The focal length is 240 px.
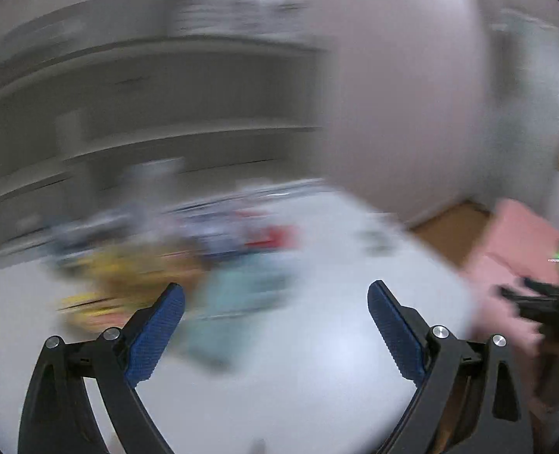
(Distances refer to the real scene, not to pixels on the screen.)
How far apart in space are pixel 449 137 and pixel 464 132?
338mm

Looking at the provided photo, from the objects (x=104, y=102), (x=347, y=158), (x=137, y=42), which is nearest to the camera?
(x=137, y=42)

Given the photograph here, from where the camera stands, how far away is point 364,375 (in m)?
0.179

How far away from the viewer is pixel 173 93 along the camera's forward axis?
0.435 m

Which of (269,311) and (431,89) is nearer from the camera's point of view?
(269,311)

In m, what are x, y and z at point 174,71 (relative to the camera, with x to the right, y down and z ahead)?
(-0.234, -0.348, 0.406)

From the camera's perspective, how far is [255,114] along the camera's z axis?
564 mm

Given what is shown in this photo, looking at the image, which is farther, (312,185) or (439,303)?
(312,185)

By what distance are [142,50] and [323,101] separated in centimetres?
41.9

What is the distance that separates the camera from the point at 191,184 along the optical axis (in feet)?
1.613

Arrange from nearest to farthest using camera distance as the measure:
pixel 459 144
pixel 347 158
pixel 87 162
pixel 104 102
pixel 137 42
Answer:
pixel 137 42 < pixel 87 162 < pixel 104 102 < pixel 347 158 < pixel 459 144

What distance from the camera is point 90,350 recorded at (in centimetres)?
5.0

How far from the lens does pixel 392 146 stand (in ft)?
3.067

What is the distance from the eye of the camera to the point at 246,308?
0.787 feet

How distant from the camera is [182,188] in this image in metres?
0.472

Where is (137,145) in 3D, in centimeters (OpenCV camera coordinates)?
(-24.1, -13.7, 33.2)

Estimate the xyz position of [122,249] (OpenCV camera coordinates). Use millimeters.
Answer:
(-196, 30, 248)

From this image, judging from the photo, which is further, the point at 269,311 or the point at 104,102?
the point at 104,102

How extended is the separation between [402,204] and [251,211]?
112.5 cm

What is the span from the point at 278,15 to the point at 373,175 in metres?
0.759

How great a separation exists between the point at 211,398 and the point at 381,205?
1.140 meters

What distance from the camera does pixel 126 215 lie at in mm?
268

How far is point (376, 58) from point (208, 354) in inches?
38.07
